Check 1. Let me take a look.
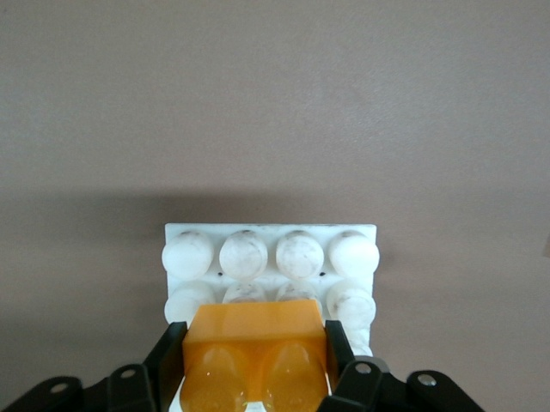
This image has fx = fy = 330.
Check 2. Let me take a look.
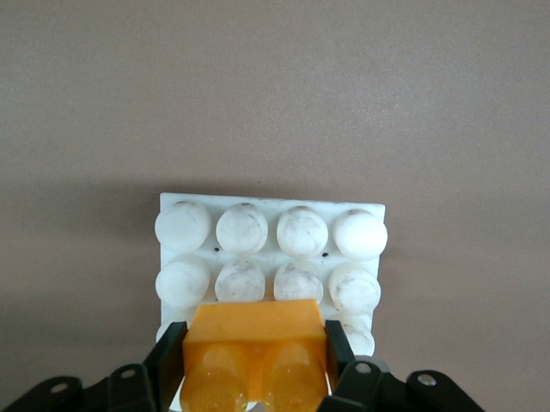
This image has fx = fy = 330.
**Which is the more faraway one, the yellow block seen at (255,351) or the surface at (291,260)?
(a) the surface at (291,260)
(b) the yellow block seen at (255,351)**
(a)

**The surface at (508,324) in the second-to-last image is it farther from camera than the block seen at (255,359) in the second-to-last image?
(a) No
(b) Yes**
(b)

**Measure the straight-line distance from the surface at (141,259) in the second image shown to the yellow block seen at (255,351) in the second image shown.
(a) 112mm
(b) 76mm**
(a)

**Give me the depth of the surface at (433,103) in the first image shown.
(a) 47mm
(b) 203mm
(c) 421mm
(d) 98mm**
(b)

